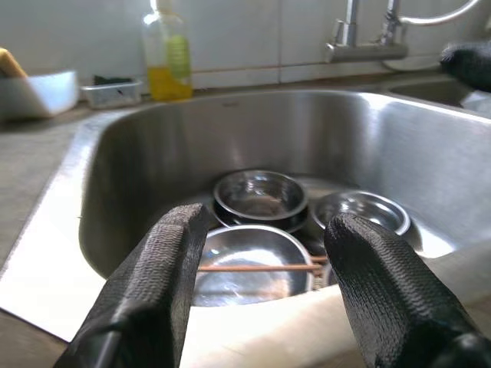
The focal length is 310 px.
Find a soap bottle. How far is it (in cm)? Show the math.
Pixel: (166, 45)
Edges: (145, 52), (188, 47)
Size in the image = √((188 − 145)² + (52 − 47)²) = 43 px
Physical size ≈ 6.8 cm
Distance from the camera = focal length × physical size / size in the image = 310 × 6.8 / 43 = 49.0 cm
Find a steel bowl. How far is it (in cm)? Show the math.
Pixel: (382, 211)
Edges: (313, 207), (407, 215)
Size in the image = √((407 − 313)² + (215 − 207)²) = 94 px
Physical size ≈ 14.2 cm
Distance from the camera = focal length × physical size / size in the image = 310 × 14.2 / 94 = 46.8 cm
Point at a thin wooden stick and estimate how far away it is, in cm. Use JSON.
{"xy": [288, 267], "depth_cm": 36.3}
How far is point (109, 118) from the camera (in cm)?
42.3
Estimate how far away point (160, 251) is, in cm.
6.8
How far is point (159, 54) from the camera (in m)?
0.479
